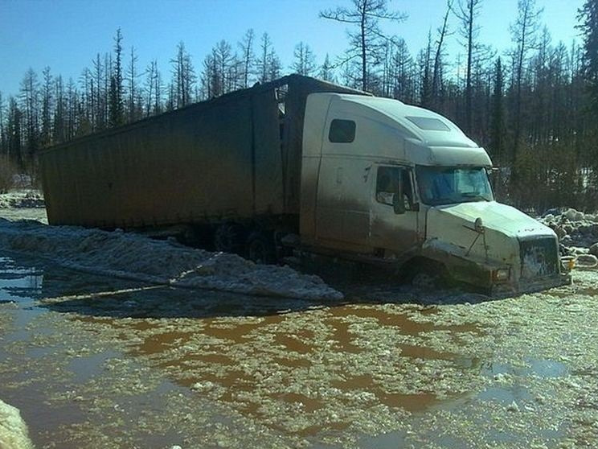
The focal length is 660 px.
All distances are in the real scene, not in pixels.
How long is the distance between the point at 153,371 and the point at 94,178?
14331 millimetres

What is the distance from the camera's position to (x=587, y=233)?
70.8 feet

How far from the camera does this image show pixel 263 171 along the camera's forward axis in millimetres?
14653

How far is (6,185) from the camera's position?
50.1 m

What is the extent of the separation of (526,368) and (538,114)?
2775 inches

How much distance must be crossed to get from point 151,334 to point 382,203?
531 centimetres

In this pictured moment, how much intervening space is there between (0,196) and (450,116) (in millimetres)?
42168

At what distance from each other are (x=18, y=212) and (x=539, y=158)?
27171 millimetres

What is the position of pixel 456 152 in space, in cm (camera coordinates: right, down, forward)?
(298, -137, 1242)

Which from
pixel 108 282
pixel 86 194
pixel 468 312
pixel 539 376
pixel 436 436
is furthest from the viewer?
pixel 86 194

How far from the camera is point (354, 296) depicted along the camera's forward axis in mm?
12065

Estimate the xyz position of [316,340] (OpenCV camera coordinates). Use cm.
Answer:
(23, 154, 871)

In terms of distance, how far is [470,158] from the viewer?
41.6ft

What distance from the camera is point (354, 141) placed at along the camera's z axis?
13.0 metres

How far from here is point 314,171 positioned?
538 inches

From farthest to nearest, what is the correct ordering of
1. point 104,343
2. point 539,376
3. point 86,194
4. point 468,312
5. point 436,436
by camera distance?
point 86,194
point 468,312
point 104,343
point 539,376
point 436,436

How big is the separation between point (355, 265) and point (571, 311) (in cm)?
427

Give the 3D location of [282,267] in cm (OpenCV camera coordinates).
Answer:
(-33, 87, 1331)

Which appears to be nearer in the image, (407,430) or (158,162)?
(407,430)

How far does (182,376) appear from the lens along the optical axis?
707cm

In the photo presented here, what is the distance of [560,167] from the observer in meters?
30.0

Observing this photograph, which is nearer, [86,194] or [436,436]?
[436,436]

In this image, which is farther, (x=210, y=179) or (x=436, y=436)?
(x=210, y=179)
